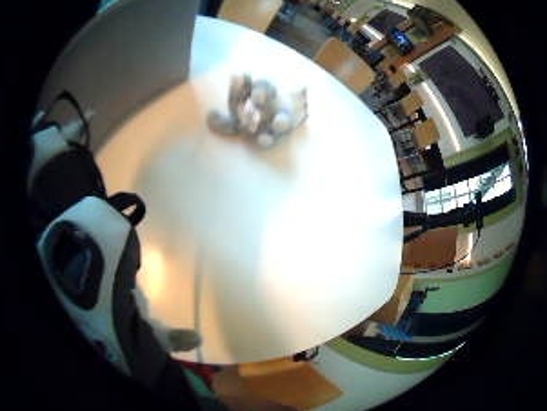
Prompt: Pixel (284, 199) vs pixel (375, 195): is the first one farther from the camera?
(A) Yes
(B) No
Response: B

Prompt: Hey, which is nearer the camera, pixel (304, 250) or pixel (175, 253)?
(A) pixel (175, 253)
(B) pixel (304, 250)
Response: A

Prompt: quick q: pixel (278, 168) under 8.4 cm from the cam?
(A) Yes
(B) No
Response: B

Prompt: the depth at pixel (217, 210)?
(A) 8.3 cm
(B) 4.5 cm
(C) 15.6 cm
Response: C

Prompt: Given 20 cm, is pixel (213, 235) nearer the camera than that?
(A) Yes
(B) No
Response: A

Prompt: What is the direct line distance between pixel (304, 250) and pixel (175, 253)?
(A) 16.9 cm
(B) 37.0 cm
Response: A

